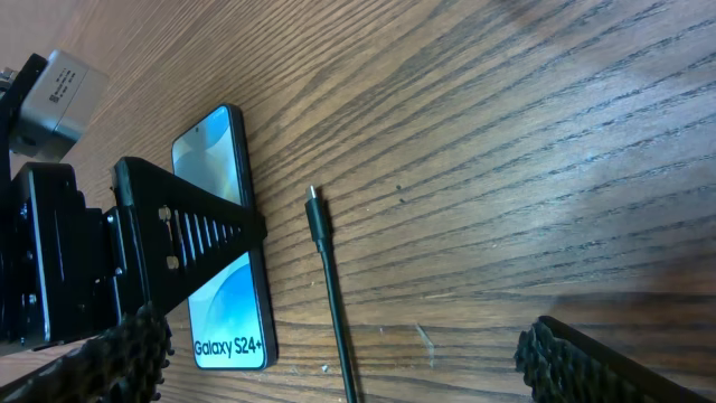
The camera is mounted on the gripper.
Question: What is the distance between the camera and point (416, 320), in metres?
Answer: 0.151 metres

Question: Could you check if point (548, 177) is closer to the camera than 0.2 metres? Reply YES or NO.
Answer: YES

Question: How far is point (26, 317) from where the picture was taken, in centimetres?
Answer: 13.3 centimetres

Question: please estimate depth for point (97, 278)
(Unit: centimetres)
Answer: 13.3 centimetres

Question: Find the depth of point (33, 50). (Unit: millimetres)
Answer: 483 millimetres

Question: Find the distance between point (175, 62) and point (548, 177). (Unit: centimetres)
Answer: 27.8 centimetres

